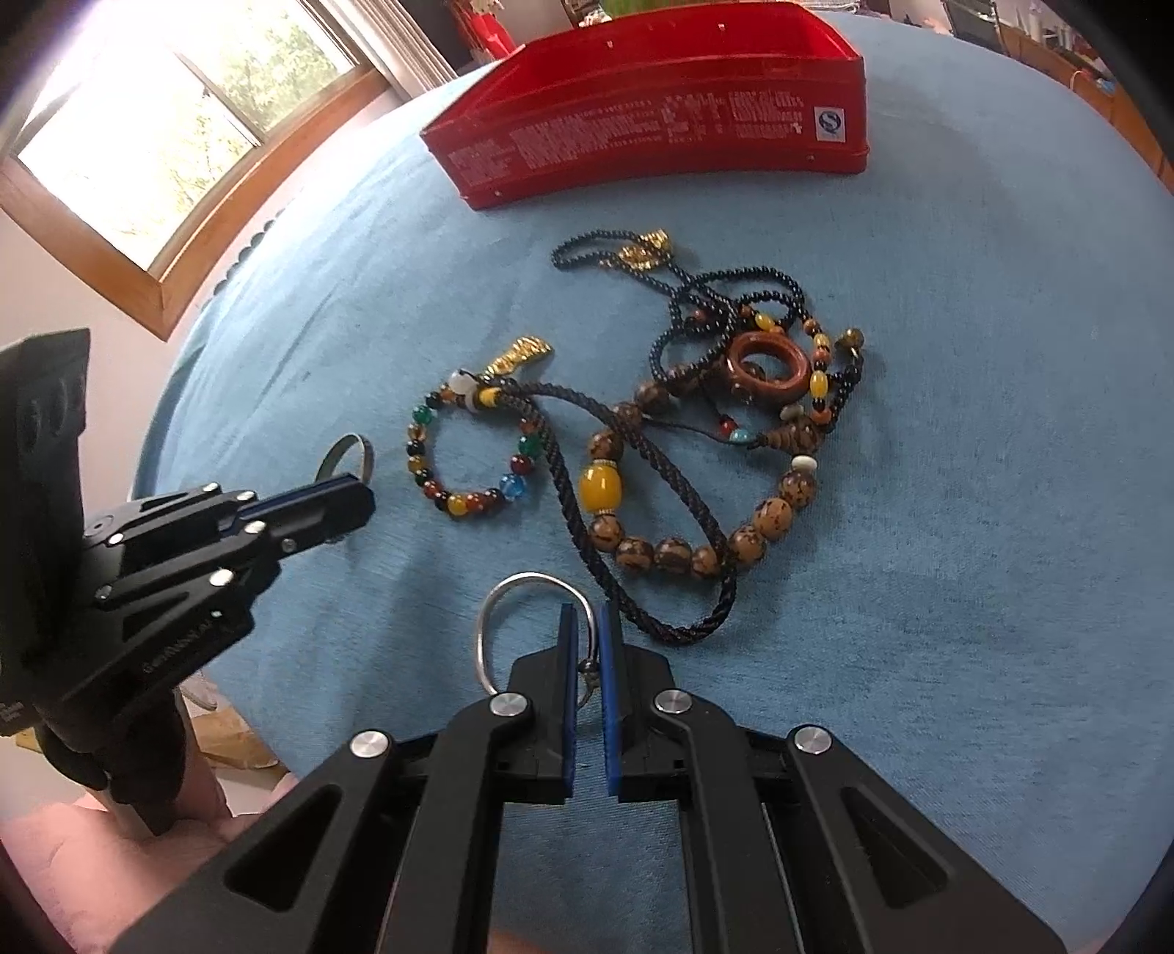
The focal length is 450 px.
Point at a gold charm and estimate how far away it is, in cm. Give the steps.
Pixel: (523, 349)
Edges: (485, 372), (543, 340)
Size in pixels = sqrt((543 - 485)^2 + (372 - 340)^2) = 66 px
True size: about 2.7 cm
Depth = focal length * true size / size in pixels = 450 * 2.7 / 66 = 18.4 cm
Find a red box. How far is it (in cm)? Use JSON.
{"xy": [629, 114], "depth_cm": 16.2}
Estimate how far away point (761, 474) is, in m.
0.132
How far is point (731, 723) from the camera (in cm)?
7.1
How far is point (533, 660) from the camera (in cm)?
9.5
